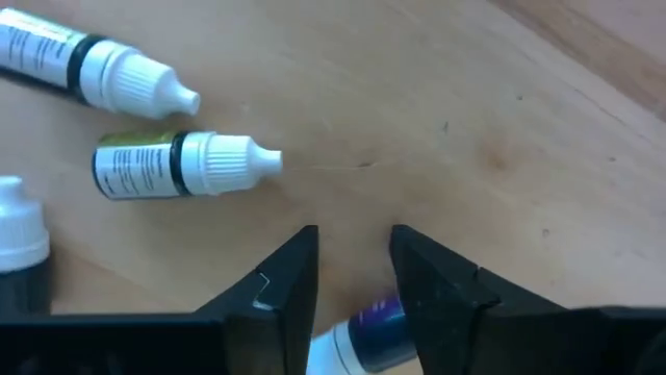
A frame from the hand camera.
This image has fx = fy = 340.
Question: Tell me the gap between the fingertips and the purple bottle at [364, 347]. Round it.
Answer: 3 cm

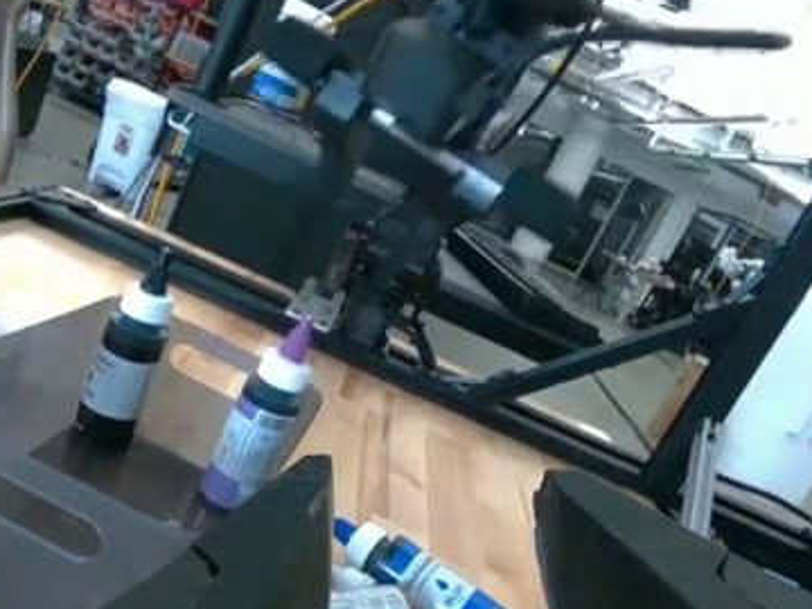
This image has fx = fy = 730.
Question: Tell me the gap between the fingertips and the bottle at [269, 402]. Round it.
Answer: 31 cm

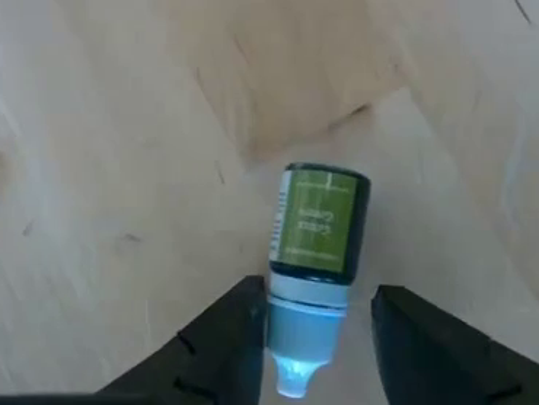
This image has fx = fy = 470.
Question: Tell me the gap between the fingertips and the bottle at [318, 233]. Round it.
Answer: 2 cm

